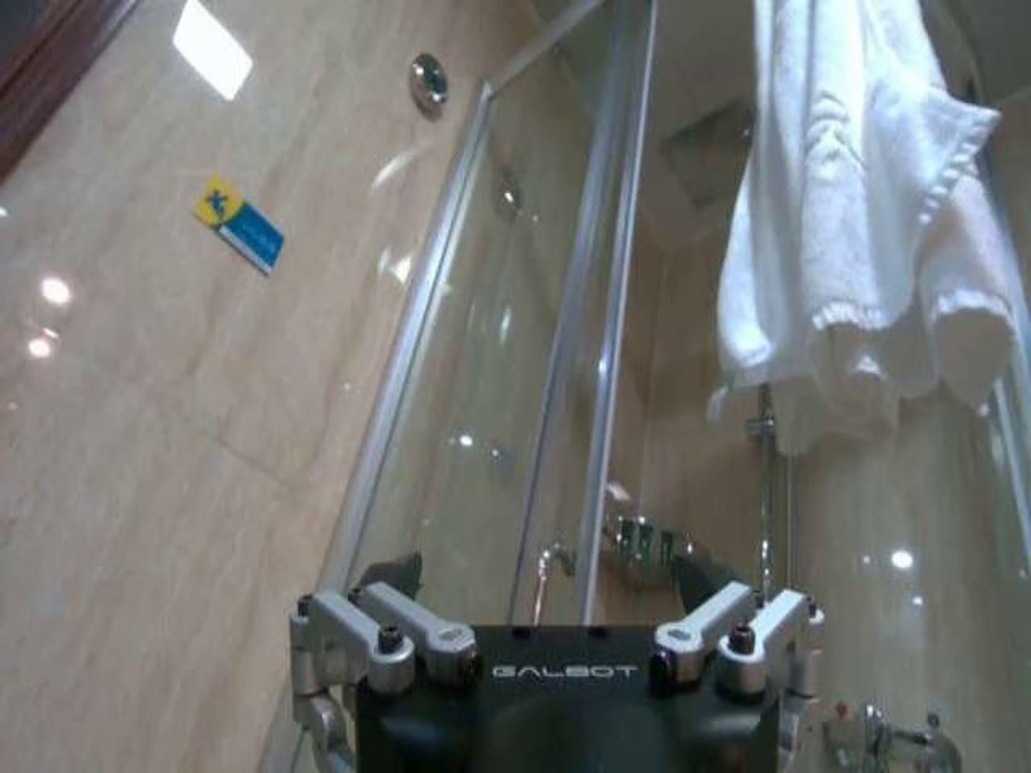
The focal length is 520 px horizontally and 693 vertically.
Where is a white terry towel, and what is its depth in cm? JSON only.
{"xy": [864, 289], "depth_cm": 46.5}
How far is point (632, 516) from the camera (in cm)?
148.0
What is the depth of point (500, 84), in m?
1.176
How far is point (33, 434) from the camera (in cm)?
58.7
